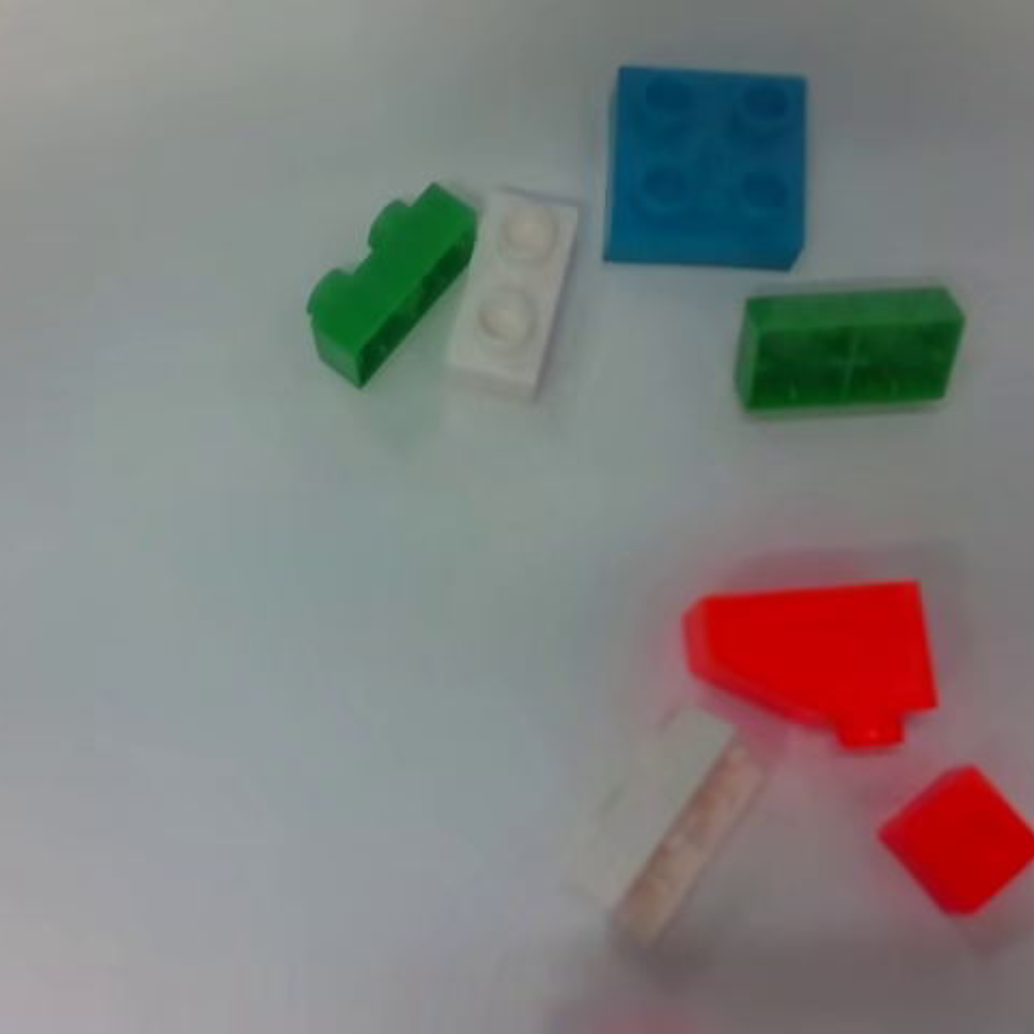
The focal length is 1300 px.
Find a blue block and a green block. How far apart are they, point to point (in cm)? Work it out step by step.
Blue block: at (707, 164), depth ~ 21.8 cm
Green block: at (845, 347), depth ~ 20.6 cm
Difference across the image ~ 3.7 cm
Depth difference = 21.8 - 20.6 = 1.2 cm
Total distance = sqrt(difference across the image**2 + depth difference**2) = sqrt(3.7**2 + 1.2**2) = 3.9 cm
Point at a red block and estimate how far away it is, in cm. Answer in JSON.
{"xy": [815, 653], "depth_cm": 19.4}
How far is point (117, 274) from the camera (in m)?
0.228
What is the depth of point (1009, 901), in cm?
19.6
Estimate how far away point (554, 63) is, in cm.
23.4
